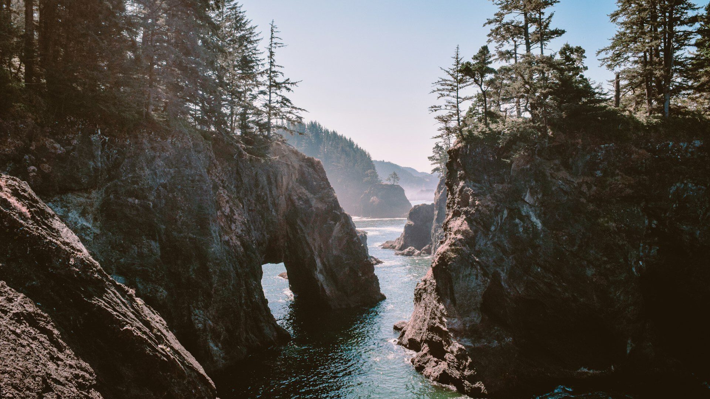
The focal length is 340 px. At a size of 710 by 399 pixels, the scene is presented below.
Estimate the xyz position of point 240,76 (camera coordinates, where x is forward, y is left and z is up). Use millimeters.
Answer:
(36594, 12375, 13314)

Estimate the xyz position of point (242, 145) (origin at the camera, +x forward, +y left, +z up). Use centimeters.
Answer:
(2978, 988, 478)

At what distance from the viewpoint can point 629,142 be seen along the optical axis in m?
22.8

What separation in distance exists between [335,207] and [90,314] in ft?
106

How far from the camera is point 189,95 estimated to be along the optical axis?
25.4 meters

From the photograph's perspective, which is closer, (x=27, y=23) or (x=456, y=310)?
(x=27, y=23)

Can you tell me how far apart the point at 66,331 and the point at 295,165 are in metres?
32.1

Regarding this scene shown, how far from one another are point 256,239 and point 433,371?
1783 centimetres

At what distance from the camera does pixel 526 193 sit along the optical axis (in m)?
24.3

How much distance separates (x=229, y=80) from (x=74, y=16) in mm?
18251

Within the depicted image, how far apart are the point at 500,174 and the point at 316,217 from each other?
67.4 feet

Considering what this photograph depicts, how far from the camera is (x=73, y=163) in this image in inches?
699

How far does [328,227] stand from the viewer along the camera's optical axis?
3947 centimetres

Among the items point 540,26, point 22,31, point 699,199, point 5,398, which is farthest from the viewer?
point 540,26

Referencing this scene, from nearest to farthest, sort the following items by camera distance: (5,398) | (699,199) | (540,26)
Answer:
1. (5,398)
2. (699,199)
3. (540,26)

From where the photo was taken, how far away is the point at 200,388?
10.5 meters

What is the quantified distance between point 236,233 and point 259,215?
5.14 meters

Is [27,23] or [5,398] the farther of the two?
[27,23]

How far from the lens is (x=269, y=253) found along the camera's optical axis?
36375 millimetres

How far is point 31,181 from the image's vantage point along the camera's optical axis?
629 inches

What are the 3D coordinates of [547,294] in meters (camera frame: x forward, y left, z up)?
(22.41, -12.72, -6.27)

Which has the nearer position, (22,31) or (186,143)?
(22,31)

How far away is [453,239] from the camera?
25.4 metres
